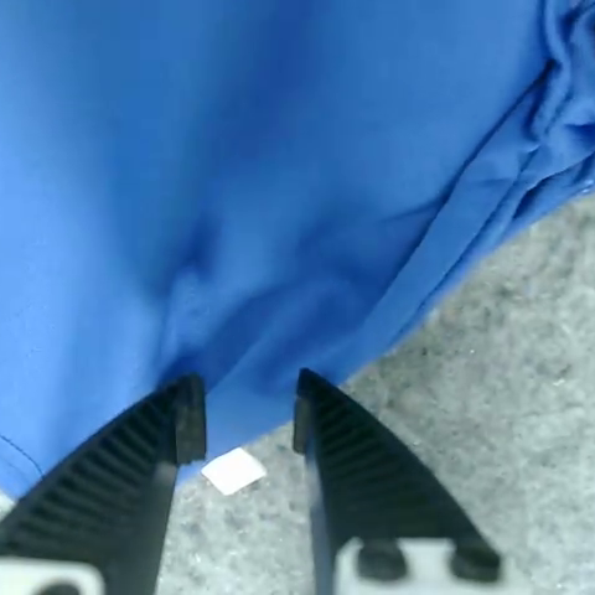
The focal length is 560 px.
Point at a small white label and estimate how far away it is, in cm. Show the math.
Location: (233, 471)
Edge pixels: (212, 483), (256, 458)
Size in pixels = sqrt((256 - 212)^2 + (483 - 458)^2) = 51 px
True size: about 1.7 cm
Depth = focal length * true size / size in pixels = 560 * 1.7 / 51 = 18.7 cm
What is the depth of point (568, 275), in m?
0.157
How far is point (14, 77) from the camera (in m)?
0.123
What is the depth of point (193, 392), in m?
0.123
